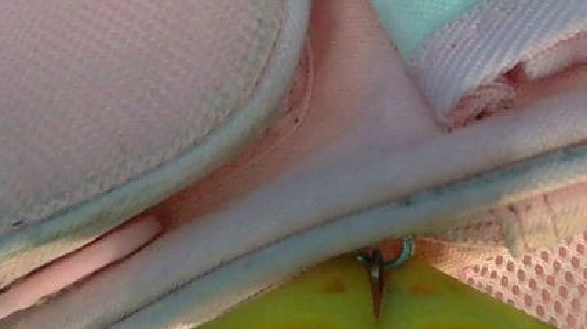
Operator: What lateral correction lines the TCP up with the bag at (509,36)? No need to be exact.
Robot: 20 mm to the right to line up with the bag.
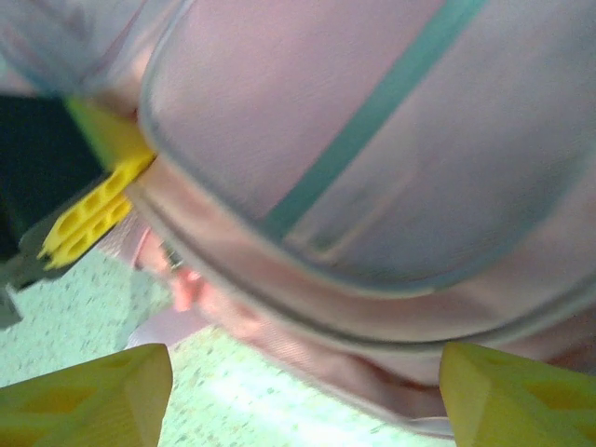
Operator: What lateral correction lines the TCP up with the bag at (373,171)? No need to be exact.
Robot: 24 mm to the right to line up with the bag at (373,171).
